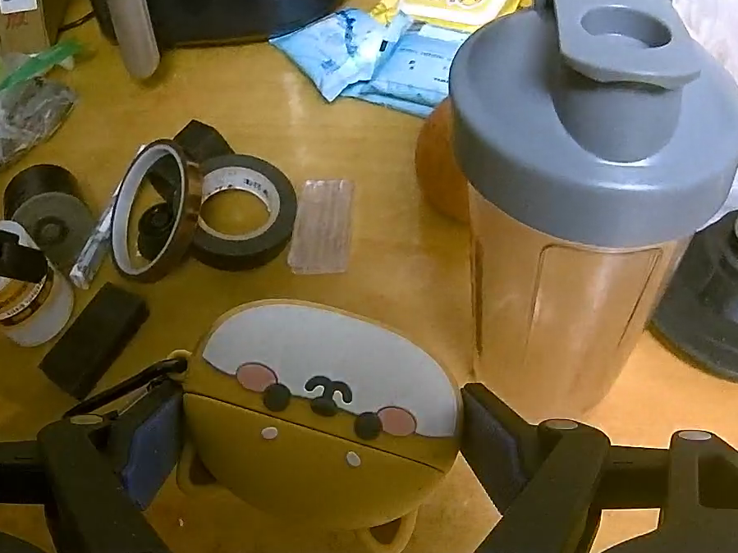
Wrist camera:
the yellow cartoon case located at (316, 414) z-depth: 12 centimeters
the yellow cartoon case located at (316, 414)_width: 6 centimeters
